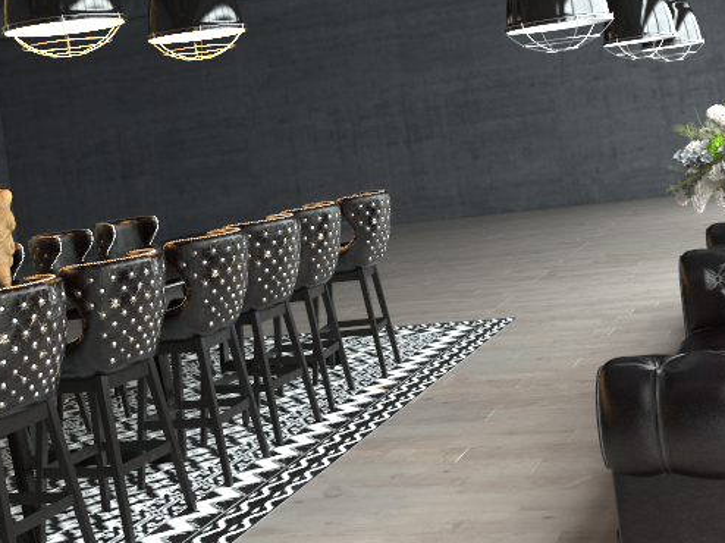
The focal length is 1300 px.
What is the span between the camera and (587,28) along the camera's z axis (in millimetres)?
18687

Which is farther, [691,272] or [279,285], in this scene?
[279,285]

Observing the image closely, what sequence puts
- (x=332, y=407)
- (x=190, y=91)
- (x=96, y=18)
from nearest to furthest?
(x=96, y=18) < (x=332, y=407) < (x=190, y=91)

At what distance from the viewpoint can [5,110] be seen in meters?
22.2

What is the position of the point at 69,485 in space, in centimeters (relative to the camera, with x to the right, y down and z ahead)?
(-105, 76, 476)

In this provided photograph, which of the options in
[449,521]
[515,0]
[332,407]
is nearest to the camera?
[515,0]

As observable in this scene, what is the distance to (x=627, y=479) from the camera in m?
3.46

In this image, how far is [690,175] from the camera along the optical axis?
5832 mm

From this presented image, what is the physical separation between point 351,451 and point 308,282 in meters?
1.22

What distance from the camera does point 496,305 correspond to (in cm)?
1012

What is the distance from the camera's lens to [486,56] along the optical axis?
19.2 metres

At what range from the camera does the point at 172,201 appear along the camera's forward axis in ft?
70.1

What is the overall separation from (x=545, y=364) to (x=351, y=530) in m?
2.88

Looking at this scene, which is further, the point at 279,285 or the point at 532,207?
the point at 532,207

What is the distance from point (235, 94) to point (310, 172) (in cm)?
178

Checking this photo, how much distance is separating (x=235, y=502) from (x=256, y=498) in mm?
88

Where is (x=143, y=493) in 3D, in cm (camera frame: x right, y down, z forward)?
(-97, 97, 584)

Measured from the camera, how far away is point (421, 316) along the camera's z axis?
33.1 feet

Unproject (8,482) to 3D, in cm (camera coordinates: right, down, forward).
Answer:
(-171, 101, 640)

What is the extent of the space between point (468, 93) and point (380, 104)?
1.41 meters

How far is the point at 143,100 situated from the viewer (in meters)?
21.3

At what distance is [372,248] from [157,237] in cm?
1423
